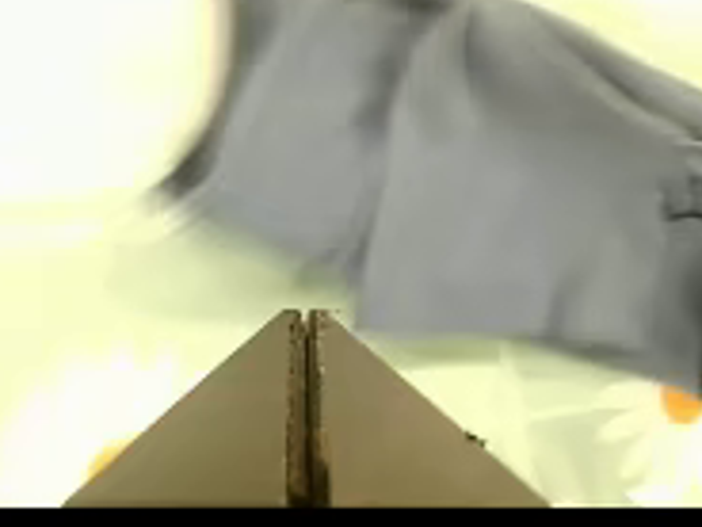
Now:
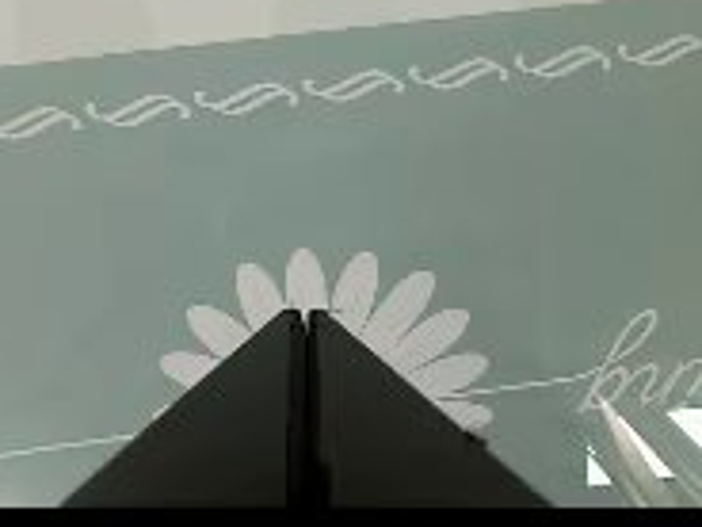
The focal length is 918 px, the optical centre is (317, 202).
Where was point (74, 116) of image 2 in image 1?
out of view
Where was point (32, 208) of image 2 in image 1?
out of view
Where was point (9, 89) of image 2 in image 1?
out of view
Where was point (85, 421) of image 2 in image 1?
out of view
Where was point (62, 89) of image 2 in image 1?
out of view
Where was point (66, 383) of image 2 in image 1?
out of view
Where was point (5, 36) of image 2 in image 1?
out of view
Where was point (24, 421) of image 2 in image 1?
out of view
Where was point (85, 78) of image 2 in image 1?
out of view
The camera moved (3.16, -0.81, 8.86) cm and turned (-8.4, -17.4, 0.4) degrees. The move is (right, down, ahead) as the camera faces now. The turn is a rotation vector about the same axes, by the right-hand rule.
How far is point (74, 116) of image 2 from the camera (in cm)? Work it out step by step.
Match in image 1: out of view, so can't triangulate
Estimated depth ≈ 29.4 cm
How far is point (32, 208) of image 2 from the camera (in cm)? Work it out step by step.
Match in image 1: out of view, so can't triangulate
Estimated depth ≈ 30.0 cm
